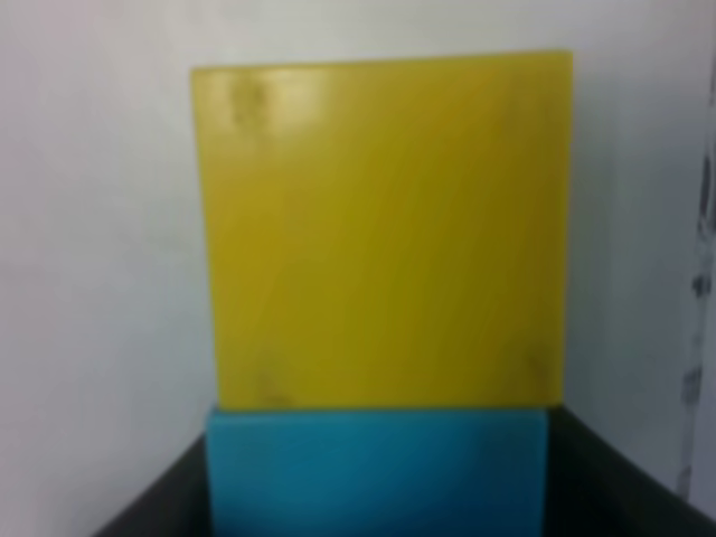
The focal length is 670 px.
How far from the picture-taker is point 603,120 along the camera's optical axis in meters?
0.12

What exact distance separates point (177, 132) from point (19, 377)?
2.20 inches

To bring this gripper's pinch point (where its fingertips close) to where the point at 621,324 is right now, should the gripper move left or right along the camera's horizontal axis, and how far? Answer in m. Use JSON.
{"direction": "right", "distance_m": 0.045}

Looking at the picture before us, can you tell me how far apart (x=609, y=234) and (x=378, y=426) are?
5.9 centimetres

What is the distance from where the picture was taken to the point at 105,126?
0.12 metres

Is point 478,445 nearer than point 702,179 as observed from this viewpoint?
Yes

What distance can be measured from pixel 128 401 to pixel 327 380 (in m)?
0.06

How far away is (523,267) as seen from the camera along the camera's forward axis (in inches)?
3.45

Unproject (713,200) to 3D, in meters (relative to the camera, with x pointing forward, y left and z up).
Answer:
(0.121, -0.063, 0.013)

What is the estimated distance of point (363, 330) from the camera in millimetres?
90

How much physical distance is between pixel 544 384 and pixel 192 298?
0.214 feet

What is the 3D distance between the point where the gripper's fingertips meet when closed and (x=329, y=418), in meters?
0.03

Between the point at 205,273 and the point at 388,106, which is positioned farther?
the point at 205,273

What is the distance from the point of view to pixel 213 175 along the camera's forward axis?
8.6cm

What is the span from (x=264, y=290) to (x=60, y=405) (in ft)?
0.21

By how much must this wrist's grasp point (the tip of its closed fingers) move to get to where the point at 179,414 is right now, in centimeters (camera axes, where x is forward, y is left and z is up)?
(1.0, 3.8, 0.4)

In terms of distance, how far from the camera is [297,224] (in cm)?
8.6

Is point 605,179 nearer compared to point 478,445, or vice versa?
point 478,445

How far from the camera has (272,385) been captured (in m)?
0.09

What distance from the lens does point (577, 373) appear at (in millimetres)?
128

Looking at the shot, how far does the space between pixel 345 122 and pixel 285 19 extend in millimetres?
40

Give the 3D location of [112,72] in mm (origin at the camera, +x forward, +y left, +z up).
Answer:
(116, 41, 34)

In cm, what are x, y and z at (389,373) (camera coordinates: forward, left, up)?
(9.1, -0.5, -1.4)

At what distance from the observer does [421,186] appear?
0.279ft
